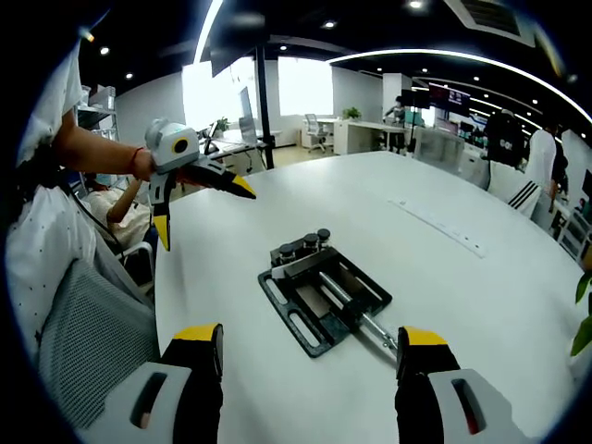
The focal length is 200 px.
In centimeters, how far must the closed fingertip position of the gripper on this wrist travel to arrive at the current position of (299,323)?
11.4

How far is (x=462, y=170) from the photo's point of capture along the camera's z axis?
79.9 centimetres

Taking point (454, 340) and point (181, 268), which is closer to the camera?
point (454, 340)

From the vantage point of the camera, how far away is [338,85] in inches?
155.73

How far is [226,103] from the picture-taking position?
283.8 cm

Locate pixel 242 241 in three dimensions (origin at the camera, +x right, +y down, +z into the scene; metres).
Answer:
(-0.119, 0.017, 0.367)

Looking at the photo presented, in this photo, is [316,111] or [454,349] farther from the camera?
[316,111]

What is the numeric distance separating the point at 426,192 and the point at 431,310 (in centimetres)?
44.0

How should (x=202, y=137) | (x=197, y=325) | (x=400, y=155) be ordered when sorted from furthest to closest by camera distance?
1. (x=202, y=137)
2. (x=400, y=155)
3. (x=197, y=325)

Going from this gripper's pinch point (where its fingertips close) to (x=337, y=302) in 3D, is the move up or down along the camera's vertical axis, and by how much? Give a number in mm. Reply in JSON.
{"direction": "down", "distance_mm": 22}

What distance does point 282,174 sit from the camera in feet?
2.20

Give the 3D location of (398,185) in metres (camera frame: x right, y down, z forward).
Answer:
(0.301, -0.153, 0.565)

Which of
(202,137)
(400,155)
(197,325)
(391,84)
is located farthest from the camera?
(391,84)

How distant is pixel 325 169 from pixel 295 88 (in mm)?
4381

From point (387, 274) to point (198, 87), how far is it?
4560mm

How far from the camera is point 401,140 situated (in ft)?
9.12

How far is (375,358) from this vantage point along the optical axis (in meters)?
0.18

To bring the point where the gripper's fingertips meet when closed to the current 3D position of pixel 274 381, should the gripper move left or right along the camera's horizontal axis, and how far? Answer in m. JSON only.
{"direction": "left", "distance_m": 0.036}

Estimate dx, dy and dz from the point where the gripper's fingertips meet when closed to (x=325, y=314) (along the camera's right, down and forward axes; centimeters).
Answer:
(2.1, 3.7, 9.9)

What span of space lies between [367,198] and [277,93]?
14.662ft

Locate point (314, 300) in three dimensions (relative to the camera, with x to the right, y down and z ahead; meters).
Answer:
(0.012, 0.085, 0.240)

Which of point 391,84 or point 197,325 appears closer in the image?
point 197,325

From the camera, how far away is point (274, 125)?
4023 millimetres

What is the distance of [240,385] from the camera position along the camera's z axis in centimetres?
15.9

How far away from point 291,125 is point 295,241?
466.5cm

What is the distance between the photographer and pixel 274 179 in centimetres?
62.9

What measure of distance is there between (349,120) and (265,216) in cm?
348.6
